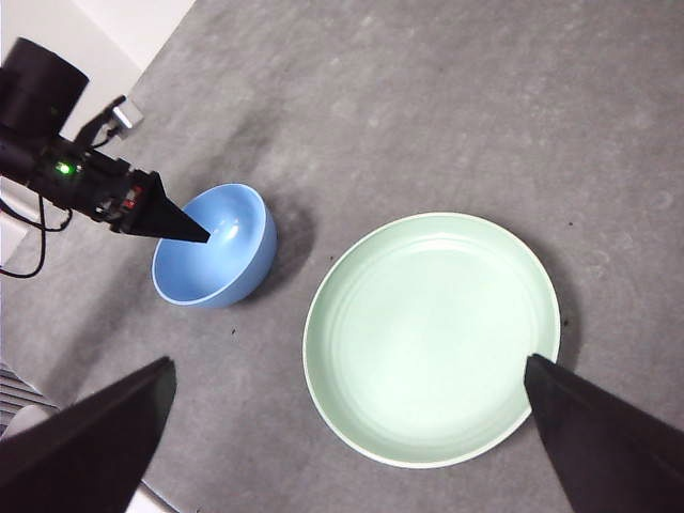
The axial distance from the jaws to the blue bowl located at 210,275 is 36.4 cm.
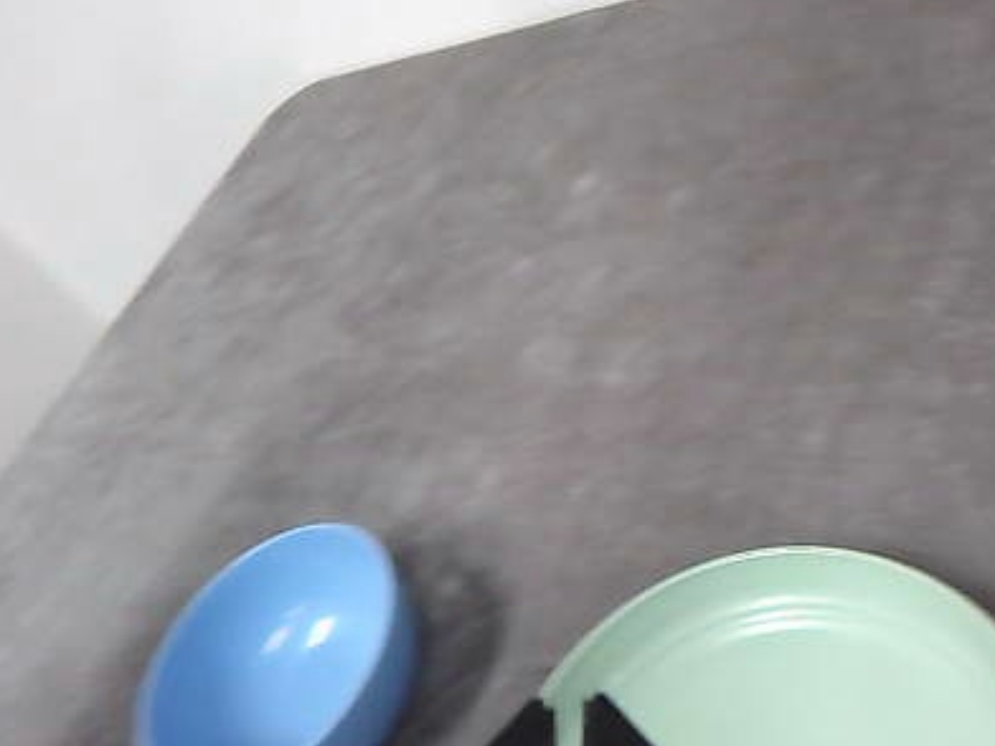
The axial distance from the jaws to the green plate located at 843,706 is 23.9 cm.
